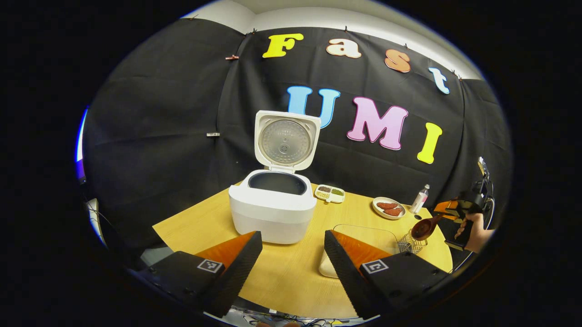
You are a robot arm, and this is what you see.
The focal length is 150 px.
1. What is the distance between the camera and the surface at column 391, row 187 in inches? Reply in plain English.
The surface at column 391, row 187 sits about 31.3 inches away.
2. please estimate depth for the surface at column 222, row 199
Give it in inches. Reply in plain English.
About 22.5 inches from the camera.
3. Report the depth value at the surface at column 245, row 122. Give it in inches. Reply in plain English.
Approximately 36.7 inches.
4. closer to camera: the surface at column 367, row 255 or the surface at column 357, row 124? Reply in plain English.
The nearer one is the surface at column 367, row 255.
